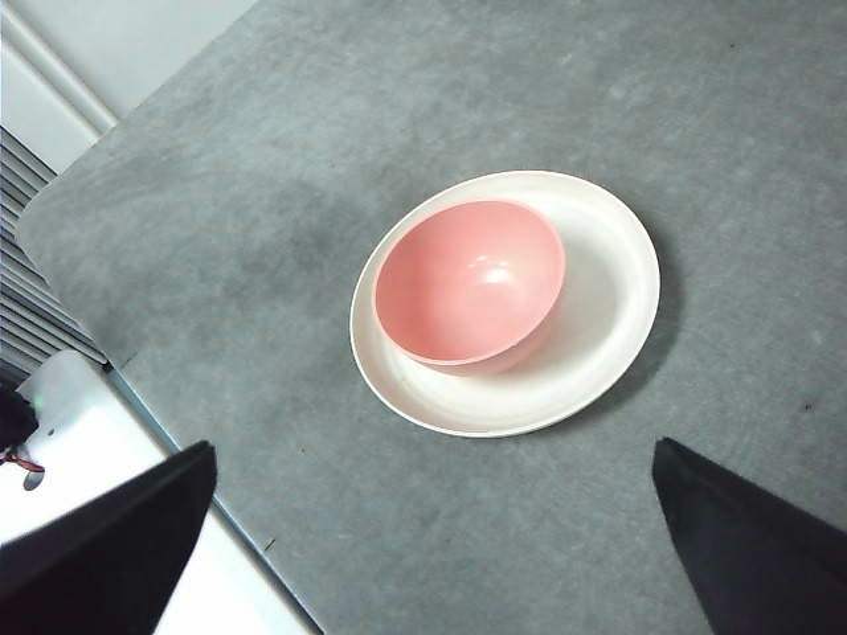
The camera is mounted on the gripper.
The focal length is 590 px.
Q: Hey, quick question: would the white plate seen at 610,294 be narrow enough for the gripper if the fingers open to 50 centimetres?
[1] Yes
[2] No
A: [1] Yes
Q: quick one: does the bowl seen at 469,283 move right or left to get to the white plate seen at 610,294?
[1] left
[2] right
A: [2] right
